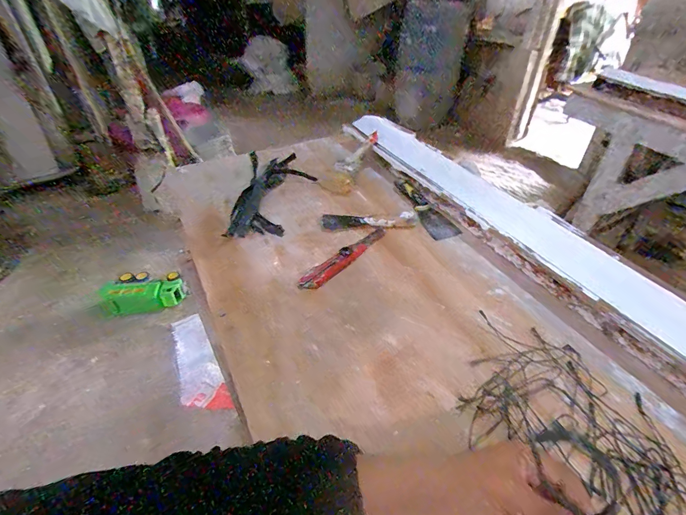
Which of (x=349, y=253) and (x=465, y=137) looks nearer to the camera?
(x=349, y=253)

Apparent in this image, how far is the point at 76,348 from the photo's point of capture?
4.355 feet

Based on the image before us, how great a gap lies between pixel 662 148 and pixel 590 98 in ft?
0.884

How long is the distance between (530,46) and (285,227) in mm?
2366

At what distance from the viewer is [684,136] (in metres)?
1.079

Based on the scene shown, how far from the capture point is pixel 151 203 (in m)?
0.736

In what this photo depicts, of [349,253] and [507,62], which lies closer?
[349,253]

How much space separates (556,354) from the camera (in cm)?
46.0

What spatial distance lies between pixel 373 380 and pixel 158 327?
4.271 feet

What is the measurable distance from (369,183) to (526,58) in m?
2.168

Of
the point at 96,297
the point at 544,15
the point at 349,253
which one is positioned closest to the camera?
the point at 349,253

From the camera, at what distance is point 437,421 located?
1.311 feet

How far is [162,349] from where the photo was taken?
1381 mm

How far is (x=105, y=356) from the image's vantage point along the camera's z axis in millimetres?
1356

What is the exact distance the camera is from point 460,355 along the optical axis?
465mm

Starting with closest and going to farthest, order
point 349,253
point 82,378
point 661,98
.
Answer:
point 349,253
point 661,98
point 82,378

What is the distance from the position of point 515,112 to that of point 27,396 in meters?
2.970

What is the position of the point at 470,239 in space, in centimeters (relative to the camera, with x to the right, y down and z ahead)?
(22.4, -3.1, 63.6)

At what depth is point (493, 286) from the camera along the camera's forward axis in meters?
0.553

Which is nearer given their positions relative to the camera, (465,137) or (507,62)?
(507,62)

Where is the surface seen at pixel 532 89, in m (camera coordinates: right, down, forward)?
(1.242, -1.105, 2.370)

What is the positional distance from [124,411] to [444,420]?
122.0 cm

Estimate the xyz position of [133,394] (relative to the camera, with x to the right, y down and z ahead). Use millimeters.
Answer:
(-730, 475, 1254)
